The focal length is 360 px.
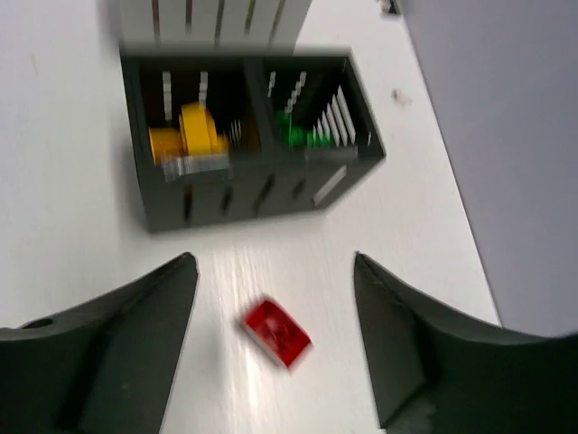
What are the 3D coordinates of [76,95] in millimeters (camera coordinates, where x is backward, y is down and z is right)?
(-361, -131, -220)

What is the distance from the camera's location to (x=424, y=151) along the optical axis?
0.478 metres

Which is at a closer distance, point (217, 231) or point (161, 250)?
point (161, 250)

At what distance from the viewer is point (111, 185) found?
34.3 cm

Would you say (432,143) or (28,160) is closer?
(28,160)

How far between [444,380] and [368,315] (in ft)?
0.191

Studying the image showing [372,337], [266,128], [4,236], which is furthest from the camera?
[4,236]

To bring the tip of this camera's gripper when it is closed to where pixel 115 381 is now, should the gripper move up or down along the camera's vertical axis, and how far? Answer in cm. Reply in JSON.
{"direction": "down", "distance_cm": 2.0}

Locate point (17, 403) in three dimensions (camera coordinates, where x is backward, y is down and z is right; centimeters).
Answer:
(-5.7, 2.9, -4.4)

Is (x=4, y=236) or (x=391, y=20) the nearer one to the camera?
(x=4, y=236)

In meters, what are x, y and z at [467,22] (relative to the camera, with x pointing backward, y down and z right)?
(-0.446, -0.255, 0.227)

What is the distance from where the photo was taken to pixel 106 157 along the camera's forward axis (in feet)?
1.147

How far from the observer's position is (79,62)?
373mm

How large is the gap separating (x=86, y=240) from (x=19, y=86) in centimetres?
17.4

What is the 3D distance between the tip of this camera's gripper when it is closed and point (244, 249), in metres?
0.216

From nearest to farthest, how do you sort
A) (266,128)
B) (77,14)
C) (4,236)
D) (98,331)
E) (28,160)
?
1. (98,331)
2. (266,128)
3. (4,236)
4. (28,160)
5. (77,14)

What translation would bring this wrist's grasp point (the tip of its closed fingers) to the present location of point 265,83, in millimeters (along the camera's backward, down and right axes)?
(-123, -123, -12)

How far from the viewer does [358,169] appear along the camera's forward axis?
29.8cm

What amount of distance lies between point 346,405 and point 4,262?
333 mm

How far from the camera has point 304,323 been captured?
1.167ft

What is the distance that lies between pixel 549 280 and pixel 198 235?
1.202ft

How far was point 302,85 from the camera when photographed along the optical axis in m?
0.320

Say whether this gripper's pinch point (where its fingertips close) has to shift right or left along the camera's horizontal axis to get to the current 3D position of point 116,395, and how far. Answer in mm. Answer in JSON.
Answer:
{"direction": "left", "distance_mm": 34}

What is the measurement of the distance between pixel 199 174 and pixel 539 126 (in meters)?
0.356

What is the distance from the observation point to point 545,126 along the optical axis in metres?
0.363

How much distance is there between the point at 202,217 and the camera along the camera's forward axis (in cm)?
32.0

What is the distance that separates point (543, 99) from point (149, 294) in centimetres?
42.7
